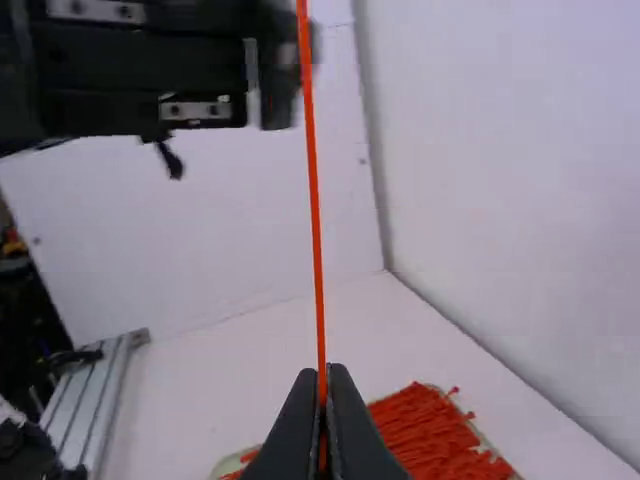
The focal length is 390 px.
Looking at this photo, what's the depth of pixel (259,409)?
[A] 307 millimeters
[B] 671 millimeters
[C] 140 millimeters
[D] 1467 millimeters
[B] 671 millimeters
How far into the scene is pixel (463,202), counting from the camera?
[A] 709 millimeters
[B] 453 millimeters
[A] 709 millimeters
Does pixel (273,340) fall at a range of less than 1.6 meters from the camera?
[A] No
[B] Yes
[B] Yes
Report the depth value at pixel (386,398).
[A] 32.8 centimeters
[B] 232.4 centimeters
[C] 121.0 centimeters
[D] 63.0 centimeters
[D] 63.0 centimeters
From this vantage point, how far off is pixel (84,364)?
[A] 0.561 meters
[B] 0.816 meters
[B] 0.816 meters
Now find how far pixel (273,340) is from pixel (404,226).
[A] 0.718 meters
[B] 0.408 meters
[B] 0.408 meters
